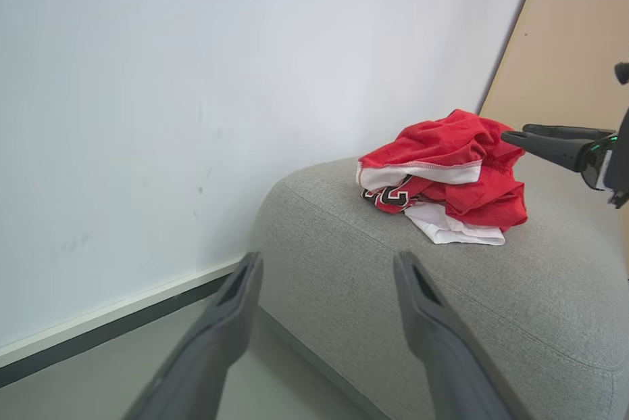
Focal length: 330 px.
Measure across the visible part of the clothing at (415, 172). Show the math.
Actual span ≈ 20.5 cm
Edges: (357, 169), (514, 179)
Apparent span = √((514 - 357)² + (179 - 169)²) = 157 px
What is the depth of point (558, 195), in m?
0.656
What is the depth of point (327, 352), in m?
0.489
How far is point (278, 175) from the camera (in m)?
0.681
